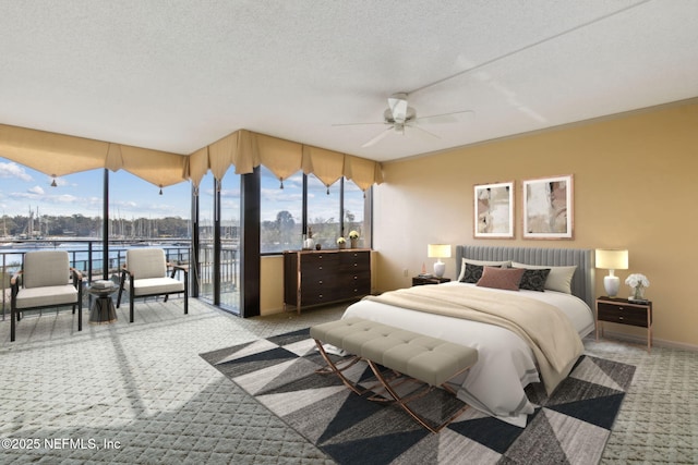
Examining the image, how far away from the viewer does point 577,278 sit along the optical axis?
4250mm

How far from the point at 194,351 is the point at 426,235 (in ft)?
13.2

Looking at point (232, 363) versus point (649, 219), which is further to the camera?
point (649, 219)

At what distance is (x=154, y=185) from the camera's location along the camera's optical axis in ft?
19.3

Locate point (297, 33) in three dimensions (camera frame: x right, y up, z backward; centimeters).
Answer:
(-37, 142, -244)

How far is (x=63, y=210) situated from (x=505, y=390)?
6339 millimetres

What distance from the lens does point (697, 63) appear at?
9.32 feet

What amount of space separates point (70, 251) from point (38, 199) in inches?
33.5

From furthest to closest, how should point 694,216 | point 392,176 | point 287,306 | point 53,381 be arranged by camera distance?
point 392,176 > point 287,306 > point 694,216 > point 53,381

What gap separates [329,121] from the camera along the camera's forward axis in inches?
172

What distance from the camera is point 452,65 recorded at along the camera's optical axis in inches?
114

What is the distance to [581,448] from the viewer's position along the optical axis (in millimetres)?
2010

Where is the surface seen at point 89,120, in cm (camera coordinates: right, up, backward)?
(-323, 140, -427)

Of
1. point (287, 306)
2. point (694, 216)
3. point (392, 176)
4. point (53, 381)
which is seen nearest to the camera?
point (53, 381)

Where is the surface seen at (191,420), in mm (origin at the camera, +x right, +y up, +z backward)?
(-1053, -1261, -2287)

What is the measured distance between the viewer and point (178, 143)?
5375 millimetres

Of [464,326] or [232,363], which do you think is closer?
[464,326]

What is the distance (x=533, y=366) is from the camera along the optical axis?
262 cm

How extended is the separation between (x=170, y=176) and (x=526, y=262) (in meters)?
5.85

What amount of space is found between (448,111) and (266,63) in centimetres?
214

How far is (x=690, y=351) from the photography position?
3.61 meters

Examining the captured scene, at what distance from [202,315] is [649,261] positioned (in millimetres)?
5780

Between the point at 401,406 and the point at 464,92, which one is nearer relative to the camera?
the point at 401,406
